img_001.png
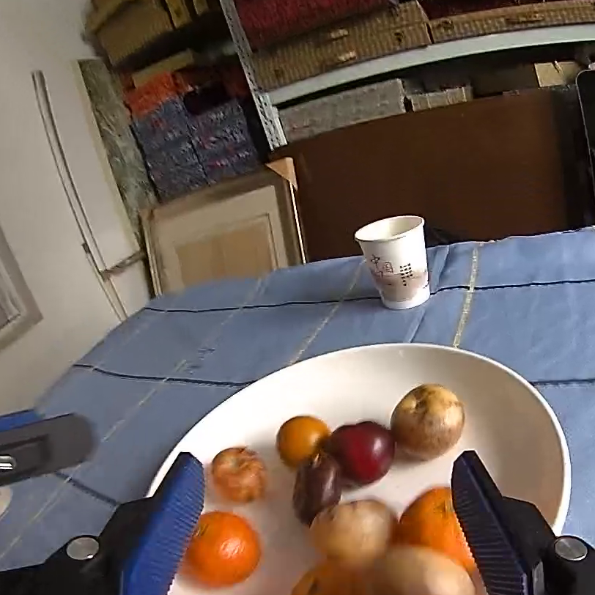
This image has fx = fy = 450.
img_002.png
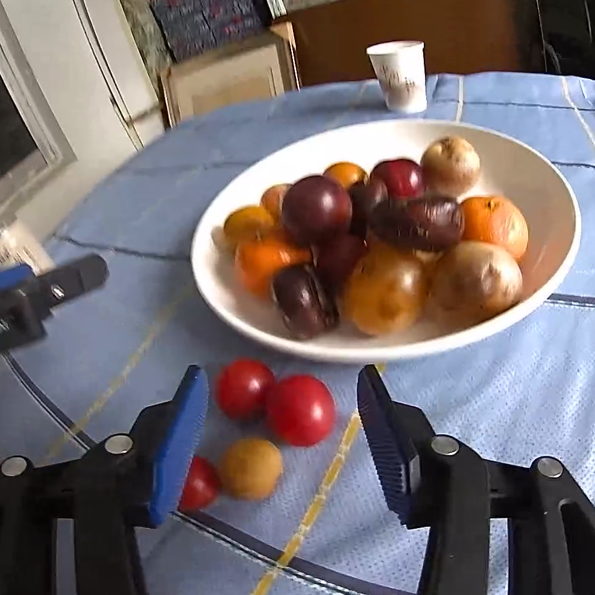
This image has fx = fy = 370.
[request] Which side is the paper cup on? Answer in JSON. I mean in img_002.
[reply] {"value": "right"}
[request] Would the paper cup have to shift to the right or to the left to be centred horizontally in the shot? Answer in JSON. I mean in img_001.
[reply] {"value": "left"}
